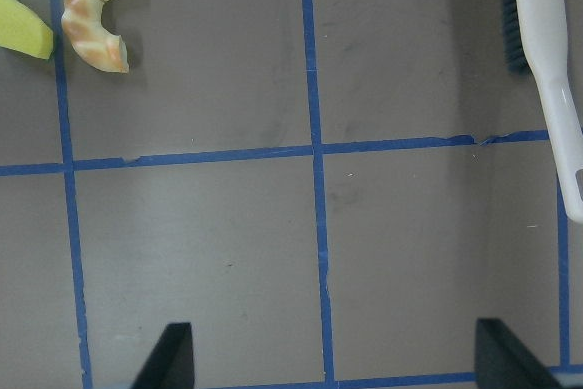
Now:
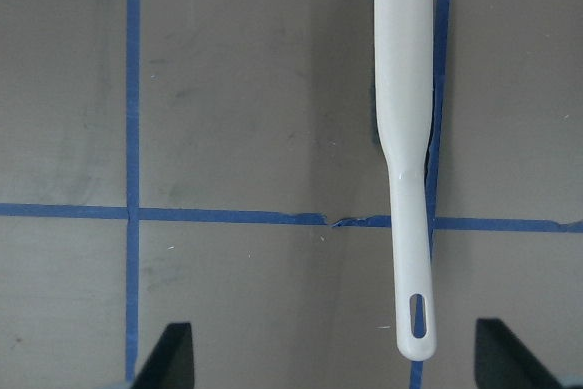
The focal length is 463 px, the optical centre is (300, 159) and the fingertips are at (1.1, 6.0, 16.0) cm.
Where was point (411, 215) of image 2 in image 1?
[564, 110]
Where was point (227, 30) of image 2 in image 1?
out of view
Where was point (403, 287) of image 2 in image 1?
[567, 166]
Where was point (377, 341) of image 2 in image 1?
[528, 238]
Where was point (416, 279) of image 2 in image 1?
[578, 158]
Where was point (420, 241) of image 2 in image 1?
[575, 129]
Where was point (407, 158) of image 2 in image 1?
[554, 68]
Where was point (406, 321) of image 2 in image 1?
[574, 191]
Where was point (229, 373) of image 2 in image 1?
[406, 278]
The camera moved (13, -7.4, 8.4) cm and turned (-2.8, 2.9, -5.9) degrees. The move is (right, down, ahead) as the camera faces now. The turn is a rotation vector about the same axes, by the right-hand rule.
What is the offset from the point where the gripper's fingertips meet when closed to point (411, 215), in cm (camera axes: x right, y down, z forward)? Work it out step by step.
Same point in image 1: (564, 110)
Lens distortion: small
With the camera's turn undone = (564, 110) rotated by (2.8, -2.9, 5.9) degrees = (540, 114)
Parallax in x = 540 − 411 = 129 px
Pixels from centre = 540 − 300 = 240 px
Depth = (focal length × move right − pixels from centre × move ahead) ÷ parallax = (463 × 13 − 240 × 8.4) ÷ 129 = (6019 − 2016) ÷ 129 = 4003 ÷ 129 = 31.0 cm
Right of the camera = (x − centre x) × depth ÷ focal length = (411 − 300) × 31.0 ÷ 463 = 7.4 cm
Down from the camera = (y − centre y) × depth ÷ focal length = (215 − 159) × 31.0 ÷ 463 = 3.7 cm
From the fingertips = (right, down, depth) − fingertips = (7.4, 3.7, 31.0) − (1.1, 6.0, 16.0) = (6.3, -2.3, 15.0) cm
Between the fingers? no
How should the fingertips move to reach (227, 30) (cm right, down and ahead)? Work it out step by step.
Same point in image 1: out of view, so can't triangulate
Estimated depth ≈ 35.5 cm
Right of the camera = (x − centre x) × depth ÷ focal length = (227 − 300) × 35.5 ÷ 463 = -5.6 cm
Down from the camera = (y − centre y) × depth ÷ focal length = (30 − 159) × 35.5 ÷ 463 = -9.9 cm
From the fingertips = (right, down, depth) − fingertips = (-5.6, -9.9, 35.5) − (1.1, 6.0, 16.0) = (-6.7, -15.9, 19.5) cm
Between the fingers? no
